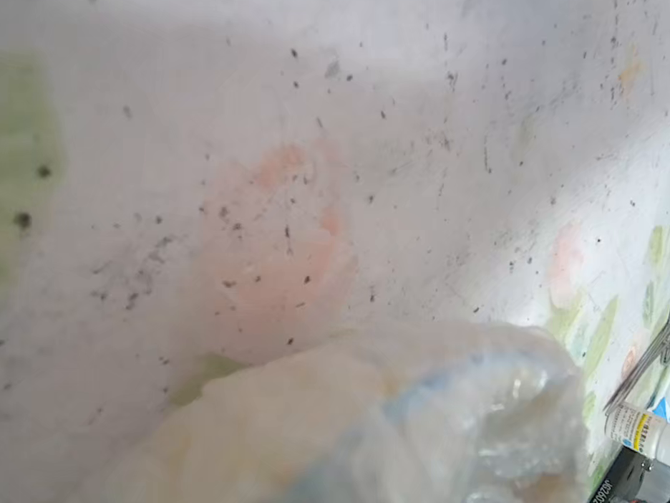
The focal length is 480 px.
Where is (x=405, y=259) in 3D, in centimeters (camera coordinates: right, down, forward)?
(2.0, 0.2, 13.4)

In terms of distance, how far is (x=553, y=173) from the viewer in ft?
0.598

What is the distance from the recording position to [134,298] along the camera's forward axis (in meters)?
0.089

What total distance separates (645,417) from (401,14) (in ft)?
1.187

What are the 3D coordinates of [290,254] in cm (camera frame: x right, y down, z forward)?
(-0.9, 0.1, 10.8)

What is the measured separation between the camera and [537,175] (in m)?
0.174

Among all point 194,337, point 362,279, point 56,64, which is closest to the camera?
point 56,64

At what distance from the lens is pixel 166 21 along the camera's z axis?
82mm

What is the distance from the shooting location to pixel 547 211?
18.6 centimetres

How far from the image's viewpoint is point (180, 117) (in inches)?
3.40

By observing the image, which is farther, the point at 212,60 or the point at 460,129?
the point at 460,129

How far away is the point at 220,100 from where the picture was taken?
0.296 feet

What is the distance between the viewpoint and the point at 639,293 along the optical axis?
301 mm

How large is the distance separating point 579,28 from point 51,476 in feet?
0.649

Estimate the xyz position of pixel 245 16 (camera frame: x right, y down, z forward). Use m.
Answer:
(-0.016, -0.040, 0.089)

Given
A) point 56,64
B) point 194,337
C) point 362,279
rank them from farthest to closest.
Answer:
point 362,279, point 194,337, point 56,64

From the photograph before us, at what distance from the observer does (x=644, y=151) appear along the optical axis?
0.248 metres

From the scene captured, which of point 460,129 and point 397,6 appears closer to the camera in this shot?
point 397,6

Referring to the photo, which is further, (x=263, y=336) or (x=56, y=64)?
(x=263, y=336)

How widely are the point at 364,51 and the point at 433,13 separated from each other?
25mm
